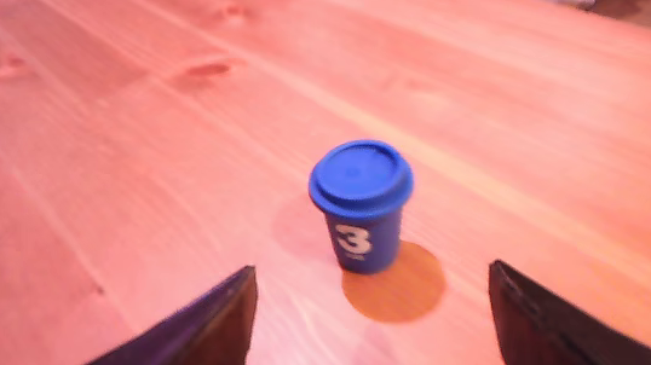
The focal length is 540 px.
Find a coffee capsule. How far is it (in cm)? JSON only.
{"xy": [359, 209], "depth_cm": 17.7}
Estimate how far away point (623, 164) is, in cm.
23.9
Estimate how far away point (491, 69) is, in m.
0.311
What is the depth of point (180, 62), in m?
0.346
